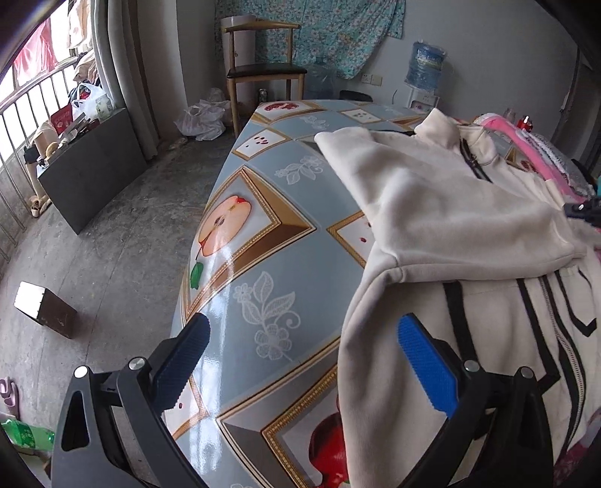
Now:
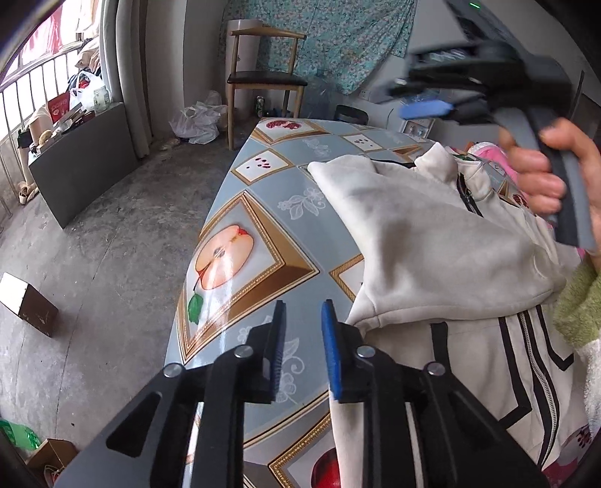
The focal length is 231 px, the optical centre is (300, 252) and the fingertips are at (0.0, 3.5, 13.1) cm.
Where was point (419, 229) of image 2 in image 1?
[425, 192]
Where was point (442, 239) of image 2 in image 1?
[450, 201]
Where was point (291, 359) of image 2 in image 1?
[286, 314]
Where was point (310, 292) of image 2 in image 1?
[307, 247]
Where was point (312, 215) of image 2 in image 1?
[309, 179]
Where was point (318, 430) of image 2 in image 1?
[316, 392]
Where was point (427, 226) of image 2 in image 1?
[433, 189]
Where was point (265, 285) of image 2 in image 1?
[262, 243]
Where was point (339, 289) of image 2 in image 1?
[338, 244]
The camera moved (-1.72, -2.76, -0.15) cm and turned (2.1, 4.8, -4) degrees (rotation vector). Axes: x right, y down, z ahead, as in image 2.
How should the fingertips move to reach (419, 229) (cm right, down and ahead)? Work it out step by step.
Same point in image 1: (425, 192)
Lens distortion: too large to triangulate
Estimated depth: about 21.3 cm
Right of the camera: about 12.1 cm
Down from the camera: about -2.4 cm
From the fingertips = (right, down, depth) - fingertips = (12.1, -2.4, 21.3) - (0.0, 3.5, 13.1) = (12.1, -5.9, 8.2) cm
Between the fingers? no
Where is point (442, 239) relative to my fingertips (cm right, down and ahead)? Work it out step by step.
Same point in image 1: (450, 201)
Lens distortion: too large to triangulate
Estimated depth: about 21.4 cm
Right of the camera: about 15.2 cm
Down from the camera: about -1.4 cm
From the fingertips = (right, down, depth) - fingertips = (15.2, -1.4, 21.4) - (0.0, 3.5, 13.1) = (15.2, -4.9, 8.3) cm
Between the fingers? no
